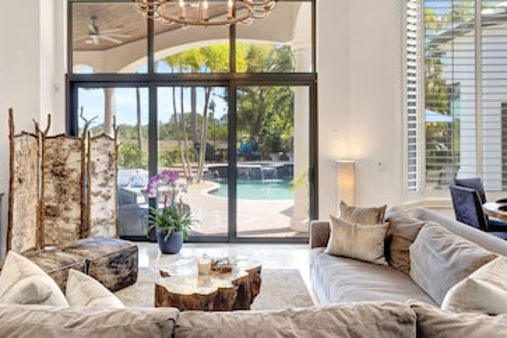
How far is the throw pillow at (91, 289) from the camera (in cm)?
197.4
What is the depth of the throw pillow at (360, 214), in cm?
381.6
